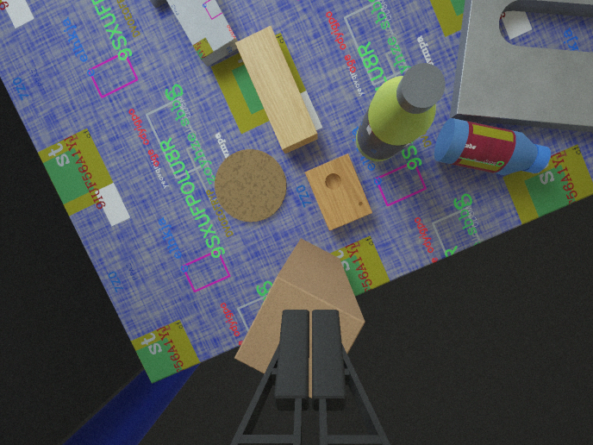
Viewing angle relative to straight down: 5°
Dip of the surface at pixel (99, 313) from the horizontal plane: 90°
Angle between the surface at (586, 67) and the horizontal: 0°
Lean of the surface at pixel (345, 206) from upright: 90°
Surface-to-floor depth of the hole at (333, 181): 8 mm
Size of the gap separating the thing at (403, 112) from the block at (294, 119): 46 mm
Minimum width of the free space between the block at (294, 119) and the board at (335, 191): 33 mm
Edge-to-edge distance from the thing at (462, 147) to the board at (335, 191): 90 mm
